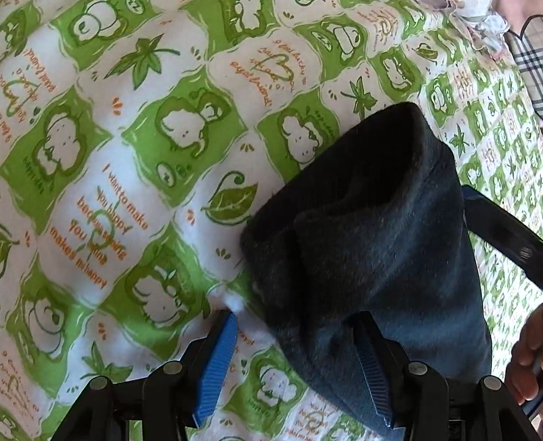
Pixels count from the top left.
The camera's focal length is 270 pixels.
### what depth is the spot at pixel (161, 164) at
Reply in plain English.
Maybe 9.2cm.

### Say the depth of the spot at pixel (209, 249). Reply in plain English.
10.5cm, roughly.

### From this vantage point, how far off is the spot at pixel (165, 38)? Reply in plain English.
8.2cm from the camera.

